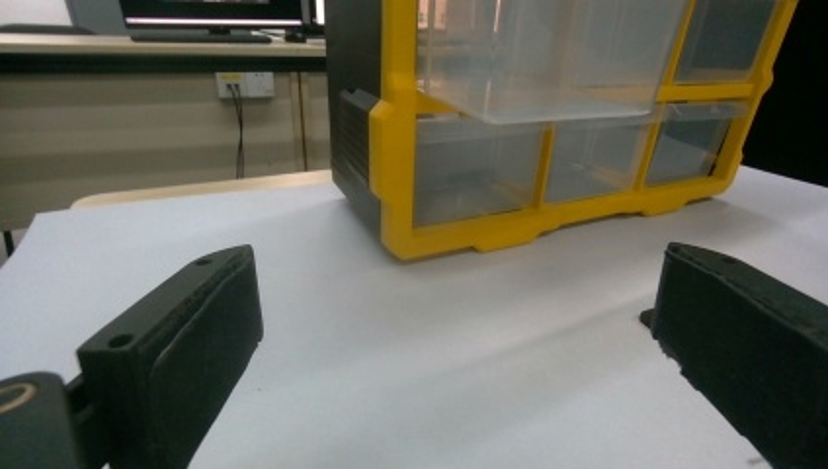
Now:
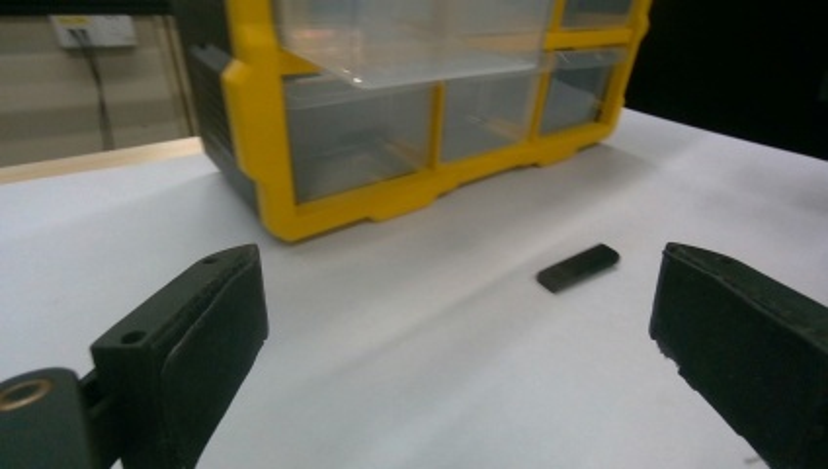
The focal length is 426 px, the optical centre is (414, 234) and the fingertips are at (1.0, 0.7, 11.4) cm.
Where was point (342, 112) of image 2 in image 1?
[454, 154]
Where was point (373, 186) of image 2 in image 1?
[480, 219]
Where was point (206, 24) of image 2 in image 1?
[357, 73]
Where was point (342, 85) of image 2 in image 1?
[464, 125]
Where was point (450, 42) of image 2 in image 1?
[565, 90]
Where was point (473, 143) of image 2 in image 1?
[577, 188]
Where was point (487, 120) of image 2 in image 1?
[591, 168]
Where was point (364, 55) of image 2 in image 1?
[492, 98]
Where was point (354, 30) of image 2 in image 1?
[489, 76]
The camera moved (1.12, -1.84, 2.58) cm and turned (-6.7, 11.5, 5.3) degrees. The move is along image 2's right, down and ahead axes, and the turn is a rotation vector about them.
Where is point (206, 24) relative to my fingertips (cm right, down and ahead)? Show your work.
Same point in image 1: (357, 73)
Lens distortion: small, but the parallax is too slight for a reliable depth
Depth ≈ 25.1 cm
Right of the camera ≈ -12.4 cm
Down from the camera ≈ -12.6 cm
From the fingertips = (right, down, depth) − fingertips = (-12.4, -12.6, 25.1) − (1.0, 0.7, 11.4) = (-13.4, -13.3, 13.7) cm
Between the fingers? no
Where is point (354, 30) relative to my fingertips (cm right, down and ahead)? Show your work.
Same point in image 1: (489, 76)
Lens distortion: small
Corrected for the turn = (489, 76) rotated by (6.7, -11.5, -5.3) degrees = (387, 16)
Shift in x = 387 − 354 = 33 px
Pixels from centre = 387 − 414 = -27 px
Depth = (focal length × move right − pixels from centre × move ahead) / shift = (426 × 1.12 − (-27) × 2.58) / 33 = (477.12 − (-69.66)) / 33 = 546.78 / 33 = 16.6 cm
Right of the camera = (x − centre x) × depth / focal length = (354 − 414) × 16.6 / 426 = -2.3 cm
Down from the camera = (y − centre y) × depth / focal length = (30 − 234) × 16.6 / 426 = -7.9 cm
From the fingertips = (right, down, depth) − fingertips = (-2.3, -7.9, 16.6) − (1.0, 0.7, 11.4) = (-3.3, -8.6, 5.2) cm
Between the fingers? no
